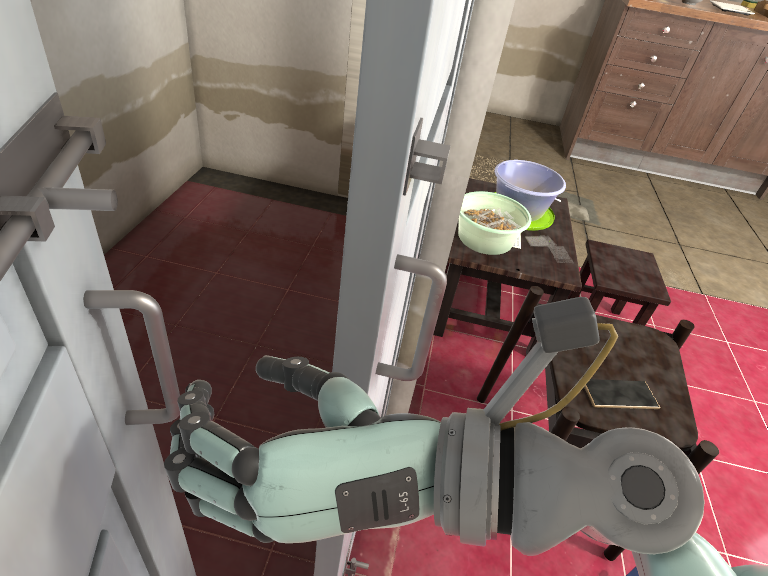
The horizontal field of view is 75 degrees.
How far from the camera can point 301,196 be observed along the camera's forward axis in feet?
7.977

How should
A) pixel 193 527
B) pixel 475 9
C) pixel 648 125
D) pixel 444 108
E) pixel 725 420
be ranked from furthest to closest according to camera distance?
pixel 648 125 > pixel 725 420 > pixel 193 527 > pixel 475 9 > pixel 444 108

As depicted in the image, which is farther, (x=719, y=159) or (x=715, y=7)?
(x=719, y=159)

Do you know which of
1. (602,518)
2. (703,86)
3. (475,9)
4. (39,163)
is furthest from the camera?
(703,86)

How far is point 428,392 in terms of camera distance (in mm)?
1603

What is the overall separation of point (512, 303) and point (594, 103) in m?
1.622

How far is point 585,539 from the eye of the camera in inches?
51.18

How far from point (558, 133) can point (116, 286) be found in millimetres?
2950

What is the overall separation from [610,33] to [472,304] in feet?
6.243

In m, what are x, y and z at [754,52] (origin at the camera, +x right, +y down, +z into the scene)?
(1.932, -1.228, 2.617)

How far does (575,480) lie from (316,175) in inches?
91.53

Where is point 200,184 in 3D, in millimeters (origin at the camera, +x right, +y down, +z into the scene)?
(-872, -492, 2386)

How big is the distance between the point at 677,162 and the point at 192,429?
351.4 centimetres

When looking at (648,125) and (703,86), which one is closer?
(703,86)

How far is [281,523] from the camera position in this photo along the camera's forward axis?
9.43 inches

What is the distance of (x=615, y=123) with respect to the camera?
2968mm

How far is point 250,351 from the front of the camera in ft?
5.380

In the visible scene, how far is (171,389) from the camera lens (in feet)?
1.274

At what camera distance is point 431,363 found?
1.700 meters

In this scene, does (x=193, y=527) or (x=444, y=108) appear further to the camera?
(x=193, y=527)

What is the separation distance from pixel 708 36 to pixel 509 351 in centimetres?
231.8

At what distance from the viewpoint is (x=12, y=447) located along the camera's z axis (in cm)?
24.6

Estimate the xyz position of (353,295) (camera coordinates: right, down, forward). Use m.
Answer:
(-0.023, 0.006, 0.373)
